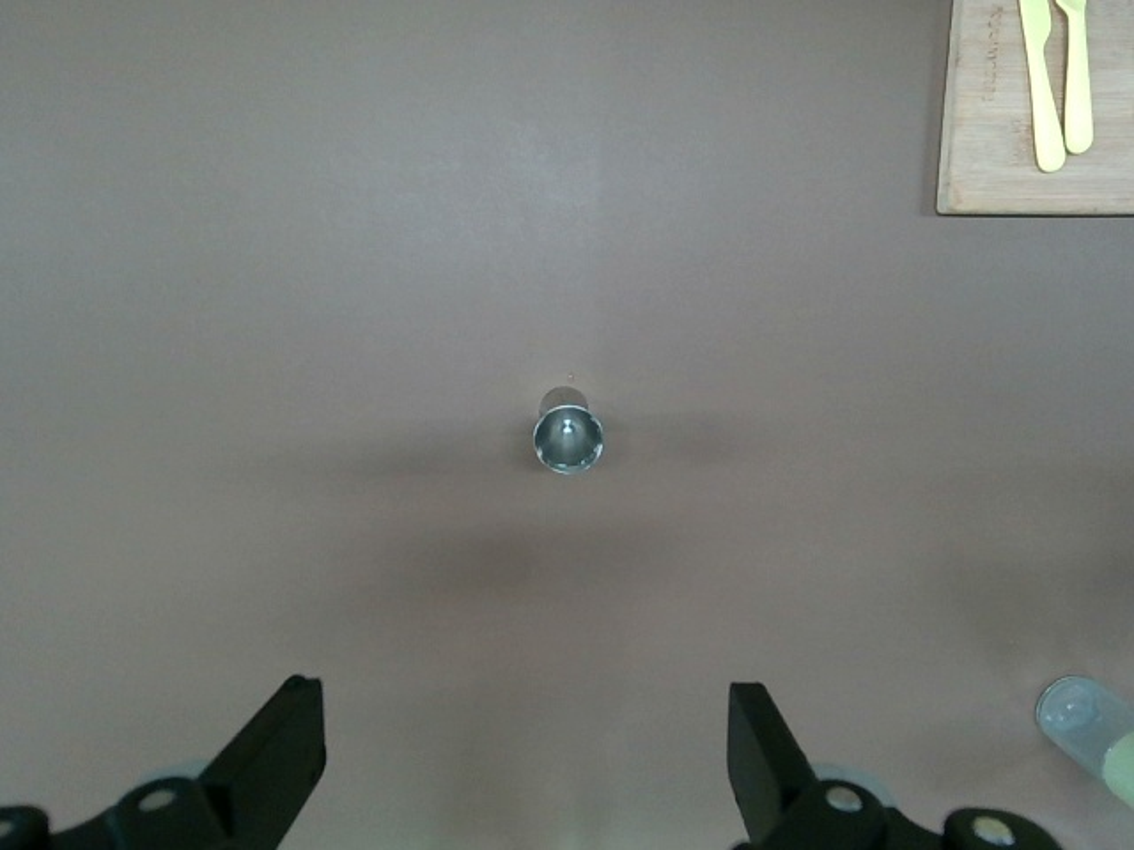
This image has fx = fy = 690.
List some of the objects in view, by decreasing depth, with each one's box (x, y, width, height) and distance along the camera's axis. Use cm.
clear plastic bottle: [1037, 676, 97, 132], 63.5 cm
wooden cutting board: [937, 0, 197, 216], 54.5 cm
yellow knife: [1019, 0, 48, 172], 52.4 cm
small metallic cup: [533, 386, 71, 89], 48.0 cm

